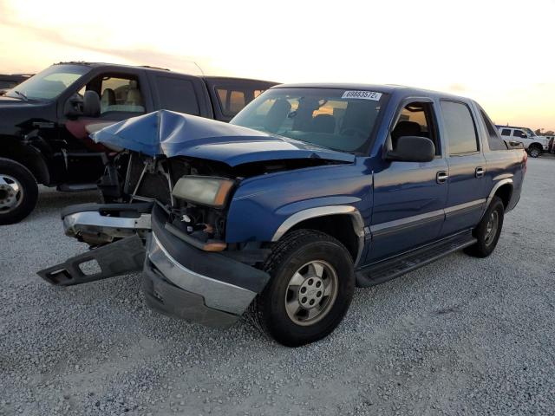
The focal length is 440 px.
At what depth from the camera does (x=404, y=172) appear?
11.3 ft

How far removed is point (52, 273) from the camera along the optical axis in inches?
126

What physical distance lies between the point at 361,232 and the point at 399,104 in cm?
115

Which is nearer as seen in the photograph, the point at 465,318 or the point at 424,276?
the point at 465,318

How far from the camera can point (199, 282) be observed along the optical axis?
8.04ft

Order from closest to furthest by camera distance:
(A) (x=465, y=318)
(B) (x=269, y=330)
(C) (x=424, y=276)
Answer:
(B) (x=269, y=330) < (A) (x=465, y=318) < (C) (x=424, y=276)

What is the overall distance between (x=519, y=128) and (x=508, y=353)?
97.9ft

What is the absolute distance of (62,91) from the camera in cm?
568

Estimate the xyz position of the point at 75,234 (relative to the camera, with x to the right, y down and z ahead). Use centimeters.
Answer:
(-146, 19, 321)

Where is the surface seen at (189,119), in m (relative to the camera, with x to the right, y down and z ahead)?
(-0.60, -0.61, 3.01)

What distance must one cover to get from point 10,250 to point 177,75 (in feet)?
11.4

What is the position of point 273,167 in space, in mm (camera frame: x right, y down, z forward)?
(-24, -253, 2771)

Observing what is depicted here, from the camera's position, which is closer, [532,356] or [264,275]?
[264,275]

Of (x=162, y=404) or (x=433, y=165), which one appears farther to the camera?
(x=433, y=165)

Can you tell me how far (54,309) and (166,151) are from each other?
1.55 m

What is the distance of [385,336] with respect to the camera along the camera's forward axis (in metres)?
3.17

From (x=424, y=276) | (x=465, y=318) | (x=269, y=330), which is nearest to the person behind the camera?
(x=269, y=330)

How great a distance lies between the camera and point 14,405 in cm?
224

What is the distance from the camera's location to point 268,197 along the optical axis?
256cm

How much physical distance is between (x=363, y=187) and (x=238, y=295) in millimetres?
1194

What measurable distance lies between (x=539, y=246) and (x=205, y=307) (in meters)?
5.08

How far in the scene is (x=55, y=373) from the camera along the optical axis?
2.50 meters

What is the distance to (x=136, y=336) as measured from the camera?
2.93 metres
